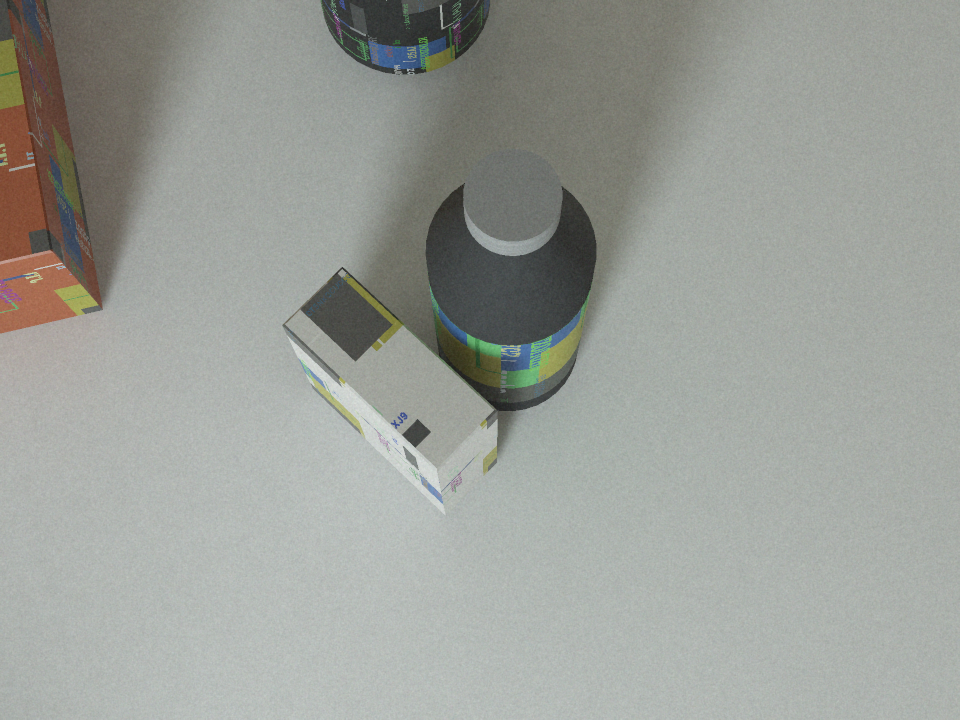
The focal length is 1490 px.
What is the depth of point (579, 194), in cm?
62.6
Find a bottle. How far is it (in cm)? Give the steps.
Pixel: (511, 279)
Endpoints: (429, 280), (591, 280)
Span in the image = 591 − 429 = 162 px
True span ≈ 5.3 cm
Distance from the camera = focal length × true span / span in the image = 1490 × 5.3 / 162 = 48.7 cm
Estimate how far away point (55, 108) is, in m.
0.613
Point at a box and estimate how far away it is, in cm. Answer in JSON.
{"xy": [394, 390], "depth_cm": 50.8}
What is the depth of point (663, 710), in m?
0.571
